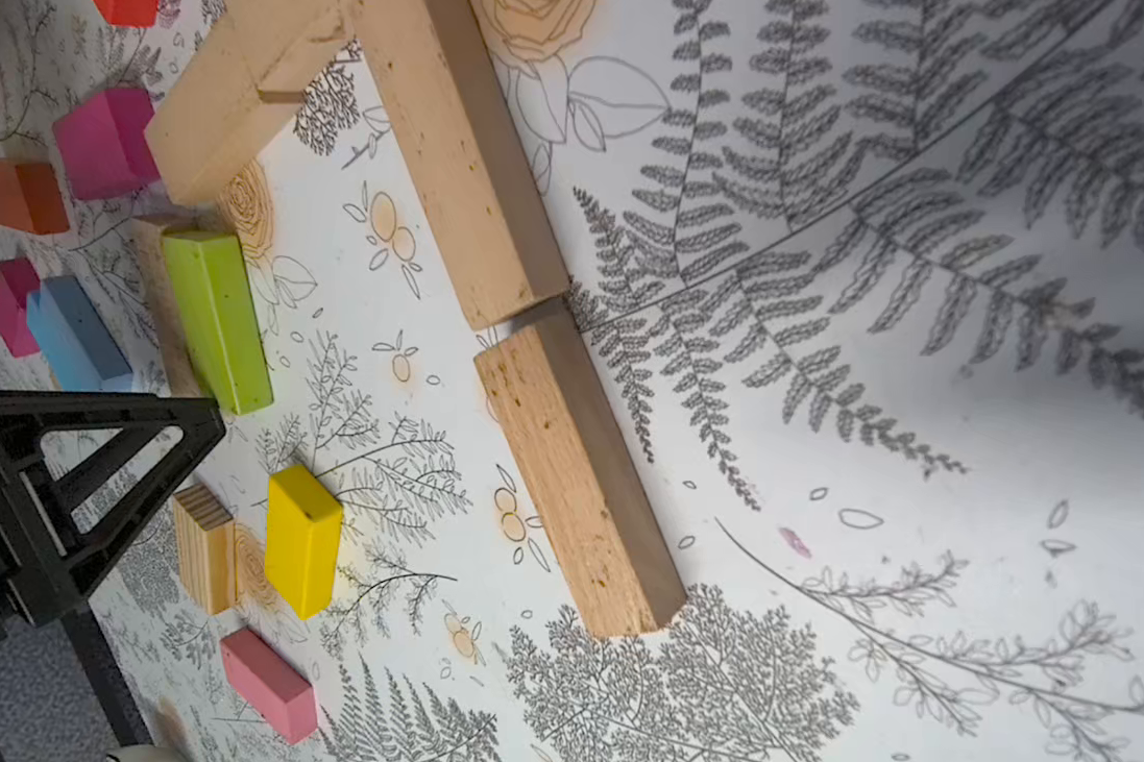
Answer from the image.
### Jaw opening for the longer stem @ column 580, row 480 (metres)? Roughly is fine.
0.03 metres.

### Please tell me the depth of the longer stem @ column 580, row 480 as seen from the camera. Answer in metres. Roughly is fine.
0.17 metres.

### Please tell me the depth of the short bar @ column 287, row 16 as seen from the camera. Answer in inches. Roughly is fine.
7 inches.

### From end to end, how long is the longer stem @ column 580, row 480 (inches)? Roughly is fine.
3 inches.

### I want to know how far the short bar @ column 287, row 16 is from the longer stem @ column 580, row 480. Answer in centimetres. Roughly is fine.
13 centimetres.

